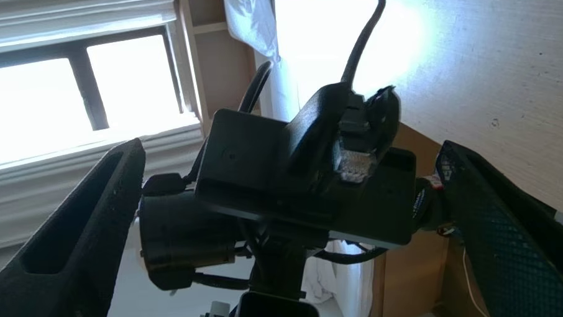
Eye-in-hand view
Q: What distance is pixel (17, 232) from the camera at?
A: ~228 cm.
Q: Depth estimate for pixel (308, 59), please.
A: ~102 cm.
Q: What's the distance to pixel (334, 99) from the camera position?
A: ~14 cm.
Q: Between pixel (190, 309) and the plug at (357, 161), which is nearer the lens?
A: The plug at (357, 161).
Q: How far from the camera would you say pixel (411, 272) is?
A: ~177 cm.
